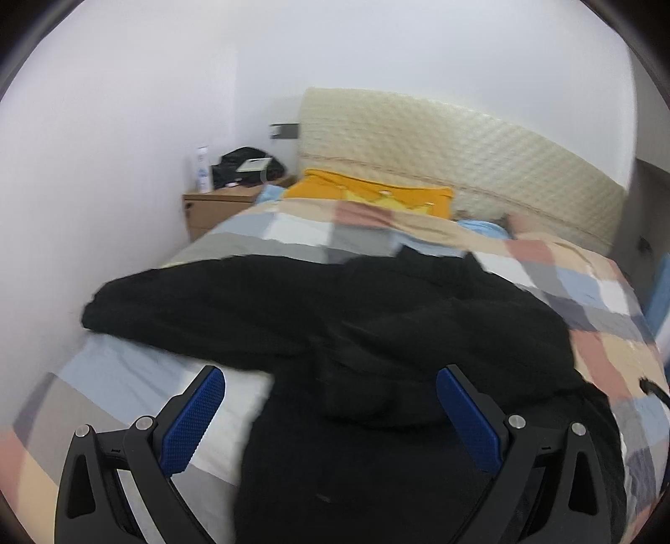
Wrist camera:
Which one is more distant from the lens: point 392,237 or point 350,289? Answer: Point 392,237.
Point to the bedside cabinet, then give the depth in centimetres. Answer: 218,209, 102.4 centimeters
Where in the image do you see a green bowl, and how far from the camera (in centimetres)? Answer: No green bowl visible.
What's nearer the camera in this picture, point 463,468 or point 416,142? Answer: Point 463,468.
